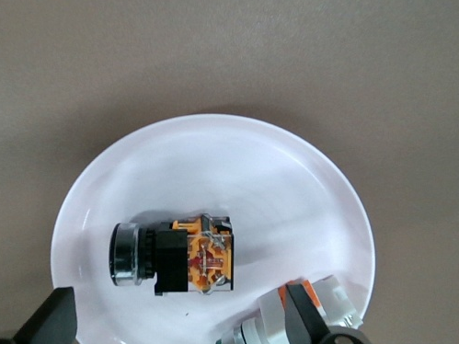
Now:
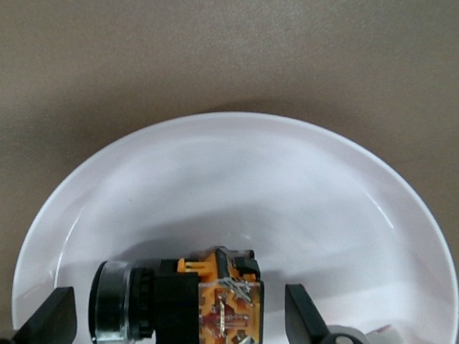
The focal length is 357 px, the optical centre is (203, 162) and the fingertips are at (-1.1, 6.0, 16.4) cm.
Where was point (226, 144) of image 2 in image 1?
[209, 138]
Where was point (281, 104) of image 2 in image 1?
[249, 108]
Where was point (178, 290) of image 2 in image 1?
[173, 241]
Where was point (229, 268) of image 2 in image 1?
[210, 227]
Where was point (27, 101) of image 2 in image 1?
[63, 105]
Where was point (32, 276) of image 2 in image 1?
[65, 235]
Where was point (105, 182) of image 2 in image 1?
[119, 165]
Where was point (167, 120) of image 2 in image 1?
[165, 120]
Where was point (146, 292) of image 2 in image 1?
[150, 242]
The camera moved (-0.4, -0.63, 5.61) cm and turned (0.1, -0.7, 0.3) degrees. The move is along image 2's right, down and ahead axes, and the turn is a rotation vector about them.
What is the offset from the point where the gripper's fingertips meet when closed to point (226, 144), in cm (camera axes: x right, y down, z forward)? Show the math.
Same point in image 1: (209, 138)
Lens distortion: small
Without the rotation = (209, 138) rotated by (-0.1, 0.7, -0.3) degrees = (213, 139)
Shift in x = 213 - 226 = -13 px
Pixels from centre = 213 - 203 = 10 px
Depth = (focal length * move right - pixels from centre * move ahead) / shift = (357 * (-0.4) - 10 * 5.61) / (-13) = (-142.8 - 56.1) / (-13) = -198.9 / (-13) = 15.3 cm
Right of the camera = (x - centre x) * depth / focal length = (226 - 203) * 15.3 / 357 = 1.0 cm
Down from the camera = (y - centre y) * depth / focal length = (144 - 162) * 15.3 / 357 = -0.8 cm
From the fingertips = (right, down, depth) - fingertips = (1.0, -0.8, 15.3) - (-1.1, 6.0, 16.4) = (2.1, -6.8, -1.1) cm
Between the fingers? no
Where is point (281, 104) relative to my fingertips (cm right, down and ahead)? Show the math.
Same point in image 1: (249, 108)
Lens distortion: small
Without the rotation = (249, 108) rotated by (-0.1, 0.7, -0.3) degrees = (253, 108)
Shift in x = 253 - 281 = -28 px
Pixels from centre = 253 - 203 = 50 px
Depth = (focal length * move right - pixels from centre * move ahead) / shift = (357 * (-0.4) - 50 * 5.61) / (-28) = (-142.8 - 280.5) / (-28) = -423.3 / (-28) = 15.1 cm
Right of the camera = (x - centre x) * depth / focal length = (281 - 203) * 15.1 / 357 = 3.3 cm
Down from the camera = (y - centre y) * depth / focal length = (104 - 162) * 15.1 / 357 = -2.5 cm
From the fingertips = (right, down, depth) - fingertips = (3.3, -2.5, 15.1) - (-1.1, 6.0, 16.4) = (4.4, -8.5, -1.3) cm
Between the fingers? no
